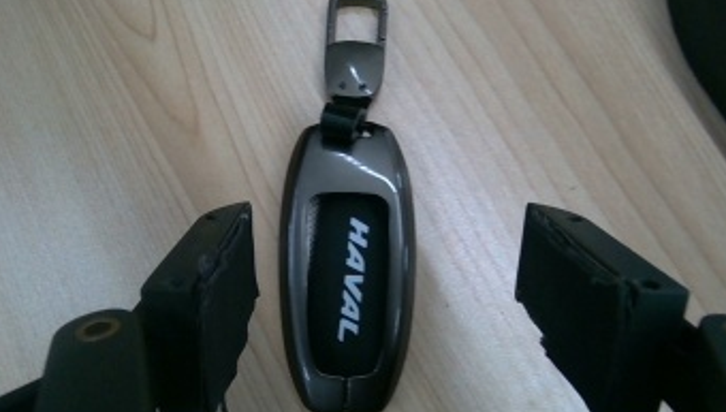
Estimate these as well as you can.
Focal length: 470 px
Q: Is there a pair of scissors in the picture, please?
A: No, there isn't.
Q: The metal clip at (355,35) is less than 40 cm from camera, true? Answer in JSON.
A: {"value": true}
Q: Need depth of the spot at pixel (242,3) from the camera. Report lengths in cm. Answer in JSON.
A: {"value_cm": 16.8}
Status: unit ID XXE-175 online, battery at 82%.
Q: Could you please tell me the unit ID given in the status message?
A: The unit ID is XXE-175.
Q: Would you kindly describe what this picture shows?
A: A Haval car key fob in a shiny dark grey case with a metal clasp lies on a light wood-grain surface between two black gripper fingers.
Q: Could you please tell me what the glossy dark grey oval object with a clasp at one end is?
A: A car key fob
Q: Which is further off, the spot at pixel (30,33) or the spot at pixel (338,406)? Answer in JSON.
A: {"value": "spot at pixel (30,33)"}
